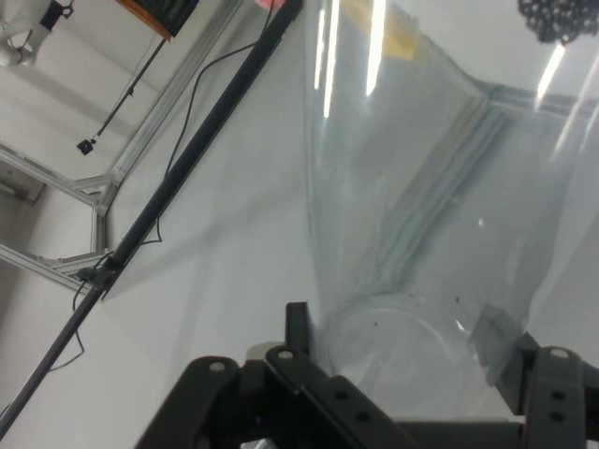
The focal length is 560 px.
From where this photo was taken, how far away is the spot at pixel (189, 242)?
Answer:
Approximately 1.84 metres.
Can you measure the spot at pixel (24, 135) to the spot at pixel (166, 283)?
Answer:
Approximately 2.39 metres.
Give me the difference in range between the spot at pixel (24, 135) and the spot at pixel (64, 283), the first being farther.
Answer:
Approximately 0.70 metres.
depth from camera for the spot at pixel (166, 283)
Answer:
Approximately 1.83 metres.
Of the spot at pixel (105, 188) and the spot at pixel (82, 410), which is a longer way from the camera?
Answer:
The spot at pixel (105, 188).
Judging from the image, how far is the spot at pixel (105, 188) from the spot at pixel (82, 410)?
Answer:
Approximately 1.86 metres.
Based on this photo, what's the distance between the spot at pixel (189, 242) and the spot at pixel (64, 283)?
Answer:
Approximately 1.45 metres.
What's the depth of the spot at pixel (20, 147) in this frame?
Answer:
Approximately 3.70 metres.
